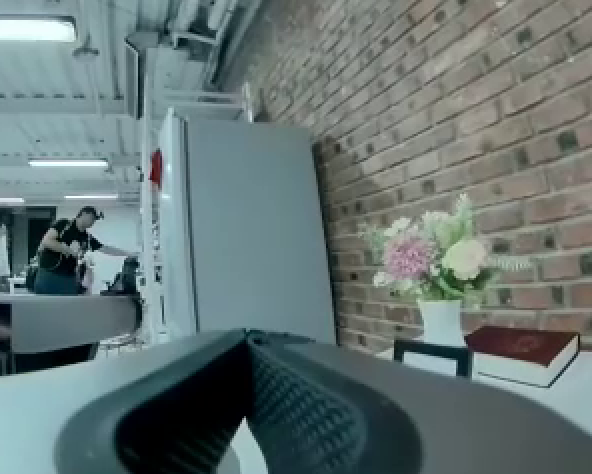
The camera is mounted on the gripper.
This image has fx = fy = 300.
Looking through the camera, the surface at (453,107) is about 0.70 m away.
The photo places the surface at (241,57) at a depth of 1.90 m.
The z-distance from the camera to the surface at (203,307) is 0.90 m.
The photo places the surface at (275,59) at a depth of 1.46 m.
